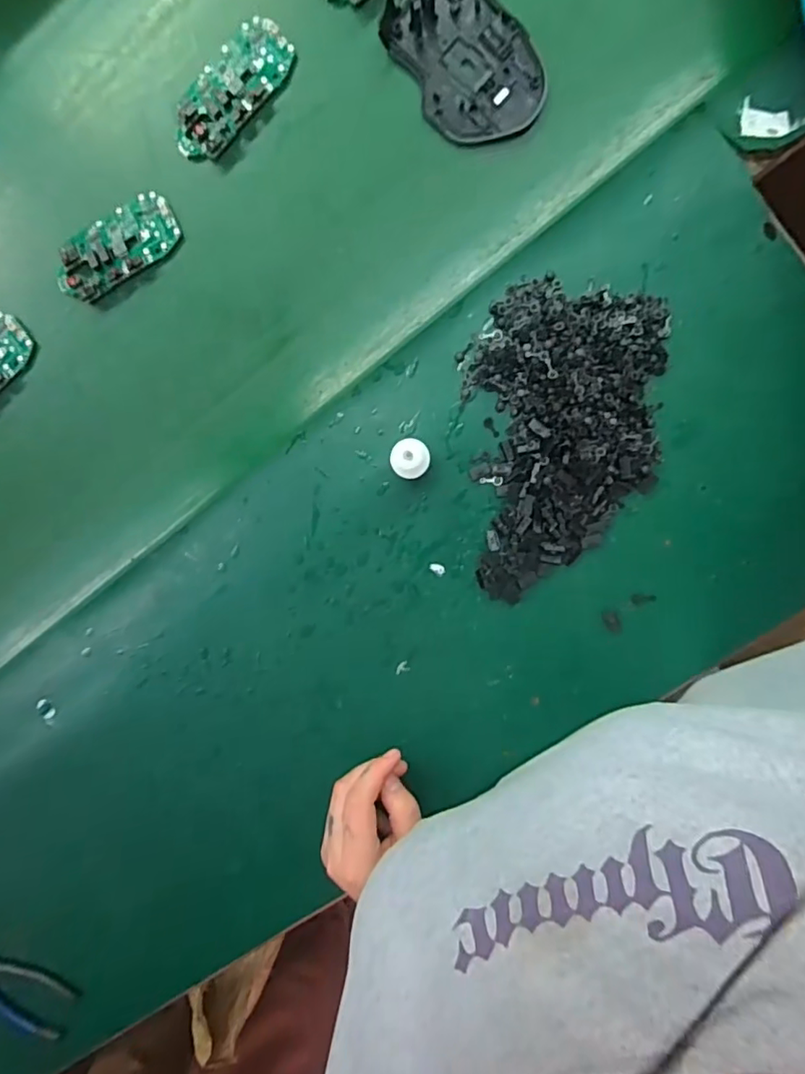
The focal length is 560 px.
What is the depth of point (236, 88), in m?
0.376
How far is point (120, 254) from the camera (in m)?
0.394
